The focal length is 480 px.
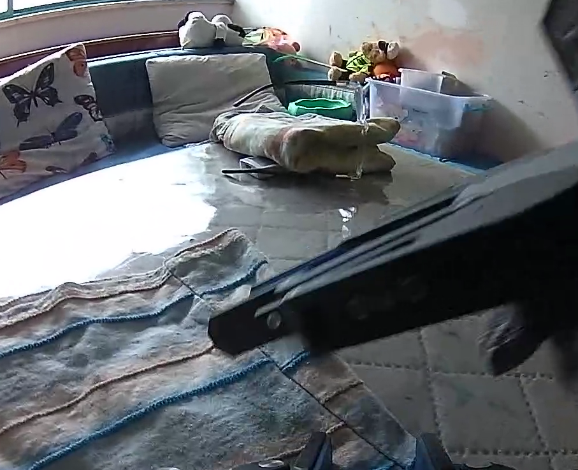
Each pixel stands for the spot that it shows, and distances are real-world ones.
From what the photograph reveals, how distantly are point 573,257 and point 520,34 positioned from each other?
185.3 centimetres

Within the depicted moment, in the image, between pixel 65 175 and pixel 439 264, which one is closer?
pixel 439 264

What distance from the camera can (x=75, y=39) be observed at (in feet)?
7.52

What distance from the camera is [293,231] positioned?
37.9 centimetres

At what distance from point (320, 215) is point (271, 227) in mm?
50

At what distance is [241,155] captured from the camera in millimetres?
565

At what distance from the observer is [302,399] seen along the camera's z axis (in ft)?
0.57

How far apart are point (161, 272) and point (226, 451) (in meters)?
0.13

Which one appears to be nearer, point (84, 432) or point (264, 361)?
point (84, 432)

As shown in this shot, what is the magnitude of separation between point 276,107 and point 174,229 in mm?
1774

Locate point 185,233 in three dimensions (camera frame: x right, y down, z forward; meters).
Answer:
(-0.083, -0.003, 0.372)

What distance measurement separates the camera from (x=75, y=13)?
7.372 feet

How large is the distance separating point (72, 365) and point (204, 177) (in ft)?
1.05

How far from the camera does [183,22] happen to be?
7.284 ft

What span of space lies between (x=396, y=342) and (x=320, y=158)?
276 mm

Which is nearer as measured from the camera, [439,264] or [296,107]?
[439,264]

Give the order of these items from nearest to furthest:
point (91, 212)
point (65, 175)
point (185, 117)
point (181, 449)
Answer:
1. point (181, 449)
2. point (91, 212)
3. point (65, 175)
4. point (185, 117)

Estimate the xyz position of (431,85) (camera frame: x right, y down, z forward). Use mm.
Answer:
(518, -593, 1694)

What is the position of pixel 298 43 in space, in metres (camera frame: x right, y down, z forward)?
(0.016, -1.078, 2.491)

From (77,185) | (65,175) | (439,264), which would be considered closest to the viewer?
(439,264)

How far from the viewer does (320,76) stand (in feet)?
7.30

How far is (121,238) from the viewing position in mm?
367

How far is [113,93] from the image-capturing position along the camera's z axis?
6.138ft
